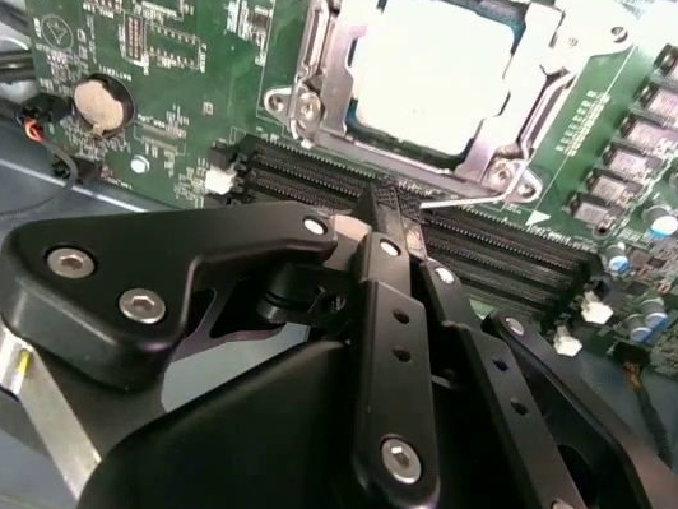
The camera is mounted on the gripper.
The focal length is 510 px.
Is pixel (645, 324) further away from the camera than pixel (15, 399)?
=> Yes
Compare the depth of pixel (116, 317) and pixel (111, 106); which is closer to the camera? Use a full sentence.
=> Weighing pixel (116, 317) against pixel (111, 106) for camera distance, the nearer is pixel (116, 317).
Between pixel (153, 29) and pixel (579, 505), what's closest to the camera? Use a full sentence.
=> Between pixel (153, 29) and pixel (579, 505), the one closer to the camera is pixel (579, 505).
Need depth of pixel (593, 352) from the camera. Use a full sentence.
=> The camera's distance to pixel (593, 352) comes out to 8.6 inches.
